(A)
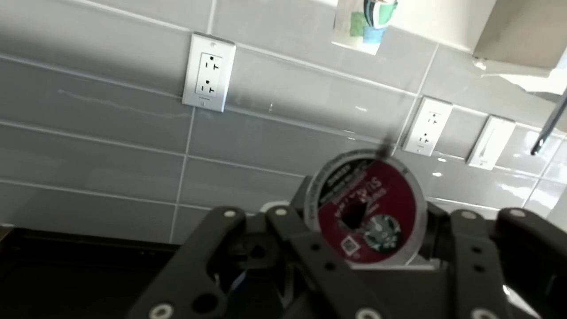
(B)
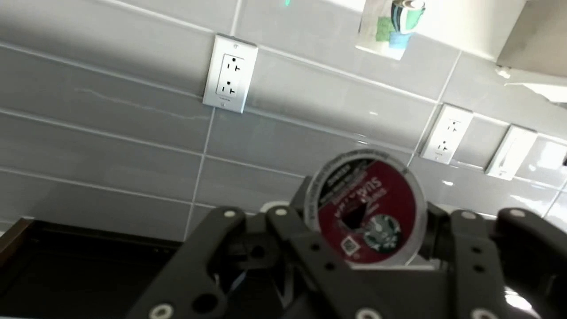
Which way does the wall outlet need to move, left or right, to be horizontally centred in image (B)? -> Left
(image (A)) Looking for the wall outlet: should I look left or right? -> Right
